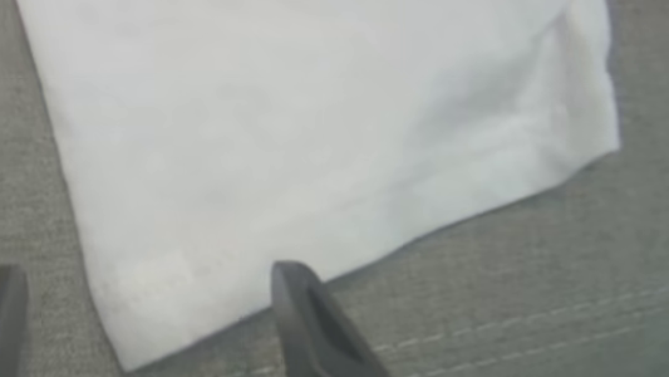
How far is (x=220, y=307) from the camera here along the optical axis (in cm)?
11.2

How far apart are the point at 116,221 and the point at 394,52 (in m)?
0.071

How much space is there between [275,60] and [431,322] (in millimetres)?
63

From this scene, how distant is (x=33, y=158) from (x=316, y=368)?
0.065 metres

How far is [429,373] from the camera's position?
5.38 inches

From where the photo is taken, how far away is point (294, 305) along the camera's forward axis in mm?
94

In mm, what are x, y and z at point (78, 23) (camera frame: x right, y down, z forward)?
(-50, -33, 117)

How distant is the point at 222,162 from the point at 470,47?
0.062m

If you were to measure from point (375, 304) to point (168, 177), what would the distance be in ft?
0.162

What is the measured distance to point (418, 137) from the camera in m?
0.139

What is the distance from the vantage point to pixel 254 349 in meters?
0.118

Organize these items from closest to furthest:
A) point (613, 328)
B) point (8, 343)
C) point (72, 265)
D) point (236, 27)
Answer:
point (8, 343) < point (72, 265) < point (236, 27) < point (613, 328)

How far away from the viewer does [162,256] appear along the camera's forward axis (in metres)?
0.108

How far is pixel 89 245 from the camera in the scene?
0.340ft

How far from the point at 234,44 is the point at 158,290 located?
0.054 meters

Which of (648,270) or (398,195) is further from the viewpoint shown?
(648,270)

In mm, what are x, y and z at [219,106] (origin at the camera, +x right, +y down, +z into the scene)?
(-23, -16, 123)

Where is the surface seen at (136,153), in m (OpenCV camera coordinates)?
(-0.037, -0.007, 0.112)

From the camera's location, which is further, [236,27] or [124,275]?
[236,27]

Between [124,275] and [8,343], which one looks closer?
[8,343]

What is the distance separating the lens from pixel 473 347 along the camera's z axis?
0.465 feet

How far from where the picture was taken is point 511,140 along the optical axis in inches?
5.99

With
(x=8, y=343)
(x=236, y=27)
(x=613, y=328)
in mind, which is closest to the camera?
(x=8, y=343)
